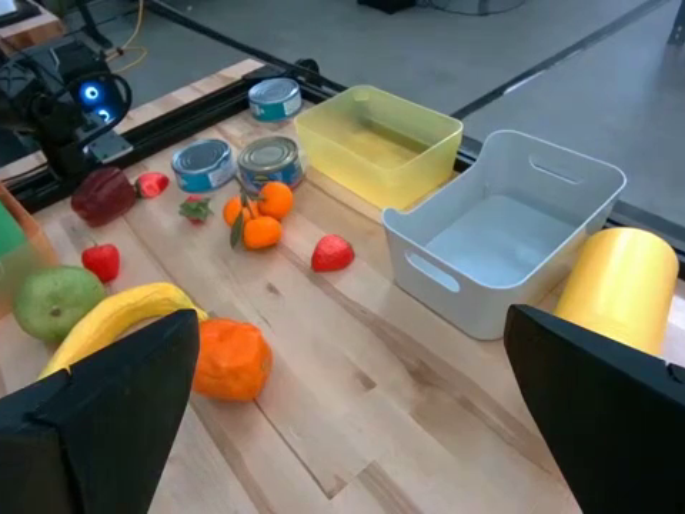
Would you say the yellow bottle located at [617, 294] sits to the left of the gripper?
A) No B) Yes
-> A) No
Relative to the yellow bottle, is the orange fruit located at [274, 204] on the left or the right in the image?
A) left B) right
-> A) left
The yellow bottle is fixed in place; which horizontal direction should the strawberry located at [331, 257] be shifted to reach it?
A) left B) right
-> B) right
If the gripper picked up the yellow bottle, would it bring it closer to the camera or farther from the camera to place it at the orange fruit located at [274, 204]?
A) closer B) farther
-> B) farther
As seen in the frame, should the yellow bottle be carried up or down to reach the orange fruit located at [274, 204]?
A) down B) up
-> B) up
